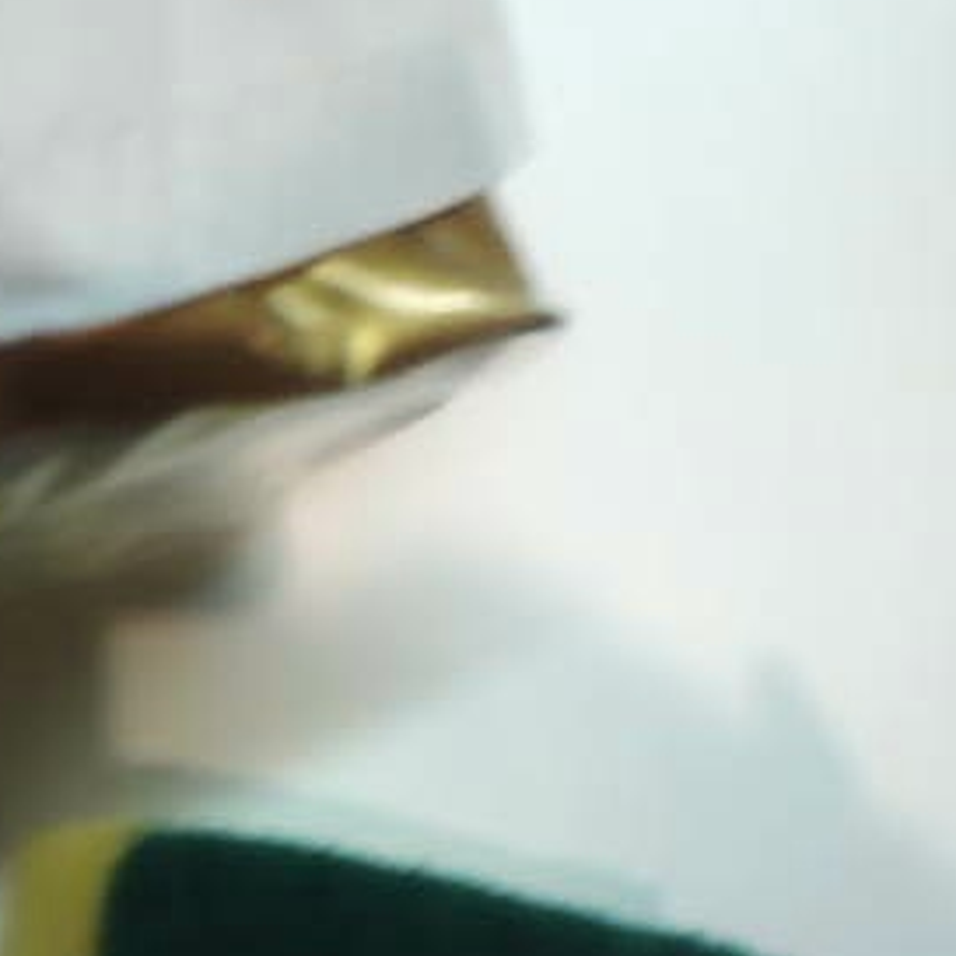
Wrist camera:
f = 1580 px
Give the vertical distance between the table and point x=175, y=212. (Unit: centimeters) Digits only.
5.8
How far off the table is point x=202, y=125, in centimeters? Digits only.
5.8
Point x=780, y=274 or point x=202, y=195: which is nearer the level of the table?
point x=780, y=274
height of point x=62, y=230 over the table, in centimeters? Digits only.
6.0
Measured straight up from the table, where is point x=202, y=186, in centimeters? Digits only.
5.8
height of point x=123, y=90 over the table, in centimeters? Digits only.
5.9
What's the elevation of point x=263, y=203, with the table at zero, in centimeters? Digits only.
5.7
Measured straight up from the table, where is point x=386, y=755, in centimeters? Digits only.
0.0
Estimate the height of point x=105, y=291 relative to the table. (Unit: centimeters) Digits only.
5.9
